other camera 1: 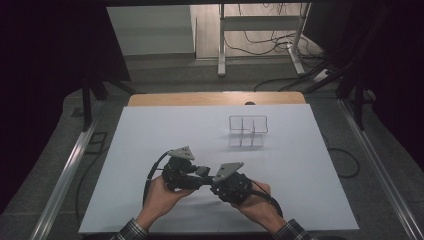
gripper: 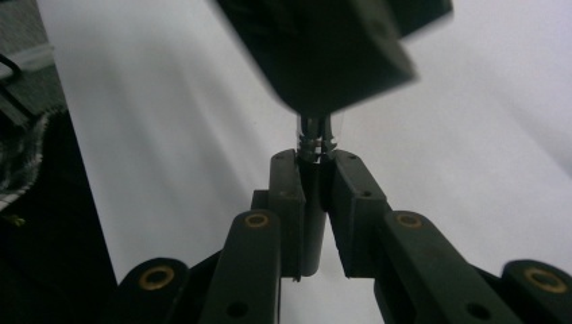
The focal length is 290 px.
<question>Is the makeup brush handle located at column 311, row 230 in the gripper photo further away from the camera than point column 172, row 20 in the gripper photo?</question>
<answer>No</answer>
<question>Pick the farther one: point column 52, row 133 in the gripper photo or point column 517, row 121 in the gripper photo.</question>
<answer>Point column 52, row 133 in the gripper photo</answer>
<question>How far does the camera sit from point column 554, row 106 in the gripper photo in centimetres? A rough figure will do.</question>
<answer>20 centimetres</answer>
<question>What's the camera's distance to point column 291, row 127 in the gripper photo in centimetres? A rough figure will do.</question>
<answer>19 centimetres</answer>
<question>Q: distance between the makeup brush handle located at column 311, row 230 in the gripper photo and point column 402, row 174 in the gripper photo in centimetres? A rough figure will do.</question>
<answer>10 centimetres</answer>
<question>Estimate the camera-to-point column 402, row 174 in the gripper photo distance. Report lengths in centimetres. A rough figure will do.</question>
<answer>18 centimetres</answer>
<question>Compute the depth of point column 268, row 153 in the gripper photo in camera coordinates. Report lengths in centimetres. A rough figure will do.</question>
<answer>19 centimetres</answer>
